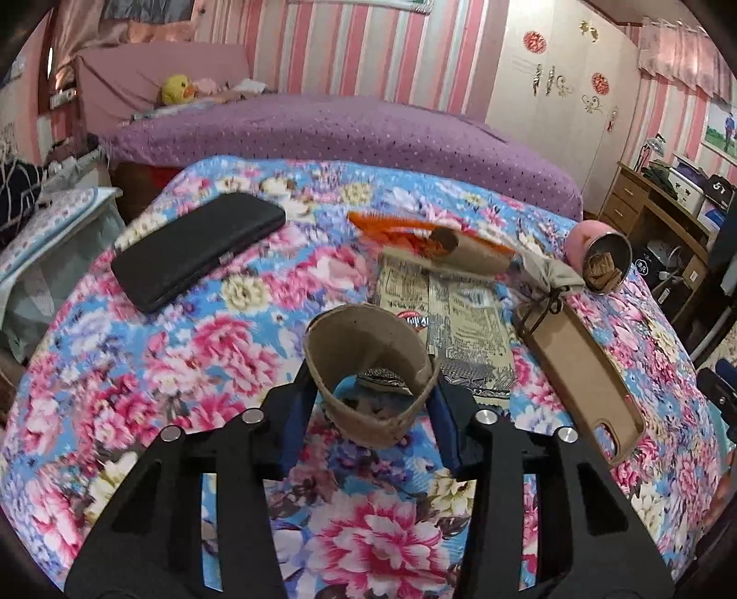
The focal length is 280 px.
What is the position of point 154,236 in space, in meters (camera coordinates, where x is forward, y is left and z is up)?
(0.184, 0.177, 0.047)

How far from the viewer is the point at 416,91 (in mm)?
2165

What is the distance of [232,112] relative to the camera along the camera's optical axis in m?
0.929

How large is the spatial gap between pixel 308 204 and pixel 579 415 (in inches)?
11.35

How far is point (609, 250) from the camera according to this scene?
0.738ft

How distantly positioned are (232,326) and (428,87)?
2.845 metres

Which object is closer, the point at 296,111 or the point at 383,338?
the point at 383,338

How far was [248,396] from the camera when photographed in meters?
0.127

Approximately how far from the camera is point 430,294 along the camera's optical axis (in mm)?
189

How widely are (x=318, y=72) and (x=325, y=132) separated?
206.4 cm

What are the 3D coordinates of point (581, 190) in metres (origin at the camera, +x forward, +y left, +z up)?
(2.021, -2.040, 0.982)

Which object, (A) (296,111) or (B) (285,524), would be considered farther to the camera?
(A) (296,111)

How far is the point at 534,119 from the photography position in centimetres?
170.5

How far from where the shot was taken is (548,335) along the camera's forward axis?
0.186m

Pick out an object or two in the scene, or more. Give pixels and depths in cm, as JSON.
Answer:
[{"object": "tan phone case", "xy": [585, 373], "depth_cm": 16.1}, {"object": "pink mug", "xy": [599, 253], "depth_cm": 22.8}, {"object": "grey cloth pouch", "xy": [548, 272], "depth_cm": 19.6}, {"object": "squashed brown cardboard tube", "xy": [368, 368], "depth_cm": 13.2}, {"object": "printed paper sheet", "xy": [465, 318], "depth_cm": 17.9}, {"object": "black phone", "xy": [198, 249], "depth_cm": 18.4}]

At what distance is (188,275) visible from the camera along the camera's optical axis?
0.551 ft

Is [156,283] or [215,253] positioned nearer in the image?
[156,283]

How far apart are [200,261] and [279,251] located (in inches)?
2.51
